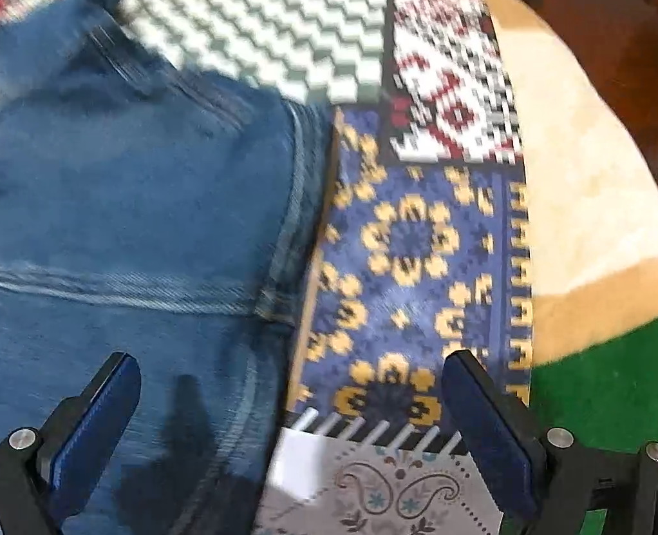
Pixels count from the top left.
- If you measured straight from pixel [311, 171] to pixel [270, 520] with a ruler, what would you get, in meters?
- Around 0.160 meters, point to point.
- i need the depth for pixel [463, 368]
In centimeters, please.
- Depth: 10.1 centimeters.
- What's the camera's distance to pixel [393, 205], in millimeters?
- 184 millimeters or so.
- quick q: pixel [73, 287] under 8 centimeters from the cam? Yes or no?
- no
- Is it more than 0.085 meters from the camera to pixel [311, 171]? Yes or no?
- yes
